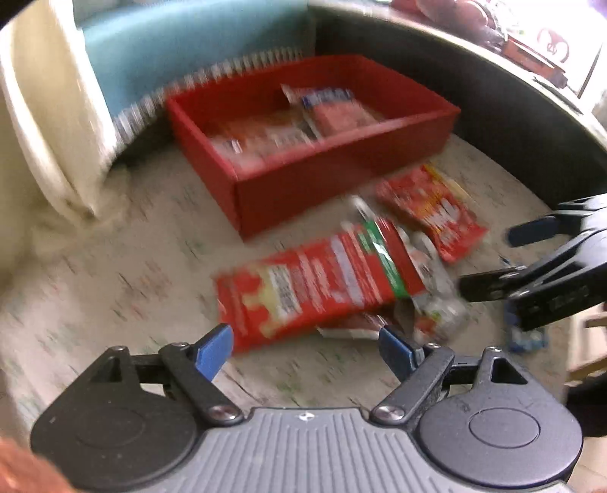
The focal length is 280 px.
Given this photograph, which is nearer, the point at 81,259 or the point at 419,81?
the point at 81,259

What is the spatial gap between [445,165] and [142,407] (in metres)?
0.36

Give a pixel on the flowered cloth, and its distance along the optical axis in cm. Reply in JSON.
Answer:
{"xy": [125, 273], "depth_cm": 19.2}

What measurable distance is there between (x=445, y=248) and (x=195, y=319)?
0.20 metres

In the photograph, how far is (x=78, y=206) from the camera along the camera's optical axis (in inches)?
7.33

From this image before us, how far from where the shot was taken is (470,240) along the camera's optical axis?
22.4cm

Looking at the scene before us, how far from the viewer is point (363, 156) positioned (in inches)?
8.73

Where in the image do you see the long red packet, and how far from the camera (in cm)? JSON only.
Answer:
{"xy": [319, 281], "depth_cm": 17.1}

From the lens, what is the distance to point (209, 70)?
253mm

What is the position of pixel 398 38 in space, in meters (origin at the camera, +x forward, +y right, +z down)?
(0.281, 0.128, -0.308)

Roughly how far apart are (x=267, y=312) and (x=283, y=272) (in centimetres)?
2.7

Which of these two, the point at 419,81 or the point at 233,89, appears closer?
the point at 233,89

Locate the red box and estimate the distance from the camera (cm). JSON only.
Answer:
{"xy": [342, 178], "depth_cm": 22.8}

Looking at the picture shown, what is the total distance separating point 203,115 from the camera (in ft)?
0.91

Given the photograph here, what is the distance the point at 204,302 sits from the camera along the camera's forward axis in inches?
7.38

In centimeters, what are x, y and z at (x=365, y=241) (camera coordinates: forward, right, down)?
(18.0, 3.9, -1.4)

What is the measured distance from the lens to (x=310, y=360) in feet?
0.57

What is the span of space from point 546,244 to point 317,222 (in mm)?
302

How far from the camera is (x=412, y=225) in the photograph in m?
0.23

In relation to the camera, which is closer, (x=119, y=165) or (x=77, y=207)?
(x=77, y=207)
